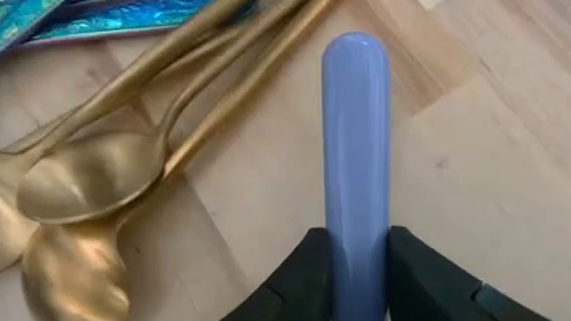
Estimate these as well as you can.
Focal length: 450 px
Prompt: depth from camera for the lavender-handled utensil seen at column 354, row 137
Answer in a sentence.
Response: The lavender-handled utensil seen at column 354, row 137 is at a depth of 9.6 cm.

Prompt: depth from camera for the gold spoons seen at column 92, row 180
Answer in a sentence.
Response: The gold spoons seen at column 92, row 180 is at a depth of 13.0 cm.

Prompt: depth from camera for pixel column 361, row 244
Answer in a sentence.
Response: Pixel column 361, row 244 is at a depth of 9.5 cm.

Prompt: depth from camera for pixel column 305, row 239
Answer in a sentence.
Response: Pixel column 305, row 239 is at a depth of 9.7 cm.

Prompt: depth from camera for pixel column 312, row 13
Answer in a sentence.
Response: Pixel column 312, row 13 is at a depth of 14.2 cm.

